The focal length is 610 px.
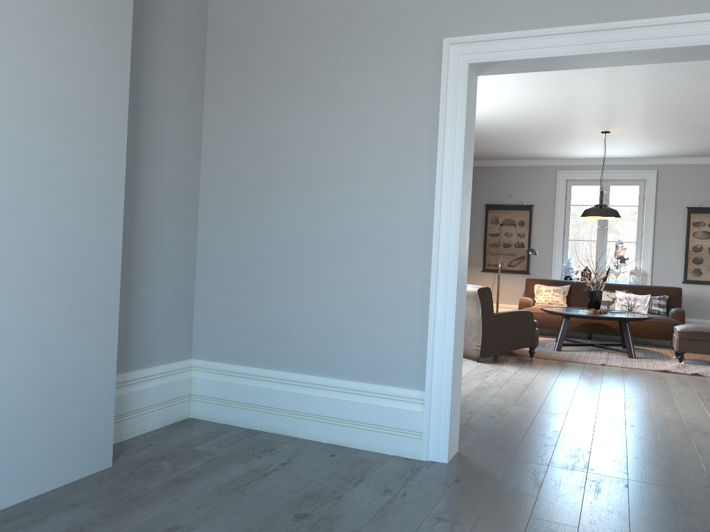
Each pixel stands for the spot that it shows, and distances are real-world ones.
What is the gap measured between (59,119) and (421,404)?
2178mm

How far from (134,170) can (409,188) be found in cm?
149

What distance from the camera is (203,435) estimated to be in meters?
3.45

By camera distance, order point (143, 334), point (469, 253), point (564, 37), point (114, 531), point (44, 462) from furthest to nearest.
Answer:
point (469, 253)
point (143, 334)
point (564, 37)
point (44, 462)
point (114, 531)

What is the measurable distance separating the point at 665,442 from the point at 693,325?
147 inches

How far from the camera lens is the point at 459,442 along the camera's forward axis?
356 cm

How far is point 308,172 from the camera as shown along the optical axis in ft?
11.6

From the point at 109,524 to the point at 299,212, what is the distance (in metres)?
1.88

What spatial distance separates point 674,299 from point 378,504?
24.5ft

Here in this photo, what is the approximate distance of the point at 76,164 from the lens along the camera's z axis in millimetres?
2624

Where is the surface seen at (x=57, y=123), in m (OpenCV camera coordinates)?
(-1.22, -0.57, 2.52)

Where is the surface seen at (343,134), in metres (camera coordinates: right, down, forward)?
(-0.06, -0.71, 3.45)

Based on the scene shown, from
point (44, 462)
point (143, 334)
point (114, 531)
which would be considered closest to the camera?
point (114, 531)

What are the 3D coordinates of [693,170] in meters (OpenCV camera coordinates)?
(5.02, -1.37, 9.12)

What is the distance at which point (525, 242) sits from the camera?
32.9ft

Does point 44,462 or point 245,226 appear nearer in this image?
point 44,462

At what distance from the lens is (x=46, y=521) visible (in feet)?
7.54

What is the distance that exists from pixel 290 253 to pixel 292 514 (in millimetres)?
1540

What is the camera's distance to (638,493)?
2.89 m

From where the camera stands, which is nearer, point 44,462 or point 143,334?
point 44,462

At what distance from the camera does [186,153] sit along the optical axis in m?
3.70

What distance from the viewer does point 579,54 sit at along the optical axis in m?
2.94

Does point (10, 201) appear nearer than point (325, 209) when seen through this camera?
Yes
